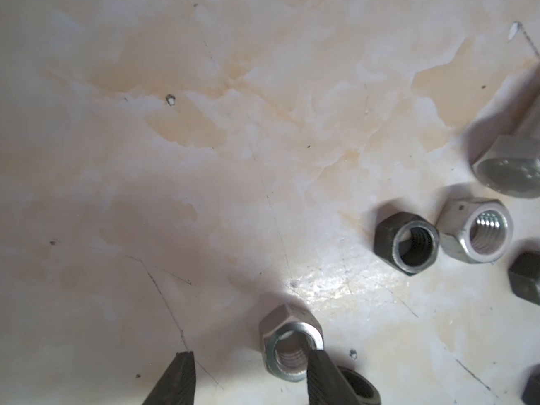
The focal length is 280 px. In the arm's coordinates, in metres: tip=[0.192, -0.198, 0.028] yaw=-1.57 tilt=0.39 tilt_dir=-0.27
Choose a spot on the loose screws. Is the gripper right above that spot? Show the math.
Loose screws: pixel (535, 138)
Spot straight below the gripper: (239, 335)
Gap right in the image: about 0.107 m
Gap up in the image: about 0.075 m
Image right, in the arm's axes = (cos(yaw), sin(yaw)) = (cos(-1.57), sin(-1.57)) = (0.001, -1.000)
Image up, in the arm's axes = (-sin(yaw), cos(yaw)) = (1.000, 0.001)
Move = gap right * image right + gap up * image up = 0.107 * (0.001, -1.000) + 0.075 * (1.000, 0.001) = (0.075, -0.107) m
Target = tip + move = (0.192, -0.198) + (0.075, -0.107) = (0.267, -0.305) m
Distance to move = sqrt(0.075^2 + (-0.107)^2) = 0.131 m
Lined up (within 0.02 m)? 0.131 >= 0.02, so no
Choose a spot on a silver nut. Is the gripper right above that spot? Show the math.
Silver nut: pixel (280, 329)
Spot straight below the gripper: (239, 335)
Gap right in the image: about 0.015 m
Gap up in the image: about 0.008 m
Image right, in the arm's axes = (cos(yaw), sin(yaw)) = (cos(-1.57), sin(-1.57)) = (0.001, -1.000)
Image up, in the arm's axes = (-sin(yaw), cos(yaw)) = (1.000, 0.001)
Move = gap right * image right + gap up * image up = 0.015 * (0.001, -1.000) + 0.008 * (1.000, 0.001) = (0.008, -0.015) m
Target = tip + move = (0.192, -0.198) + (0.008, -0.015) = (0.200, -0.213) m
Distance to move = sqrt(0.008^2 + (-0.015)^2) = 0.017 m
Lined up (within 0.02 m)? 0.017 < 0.02, so yes
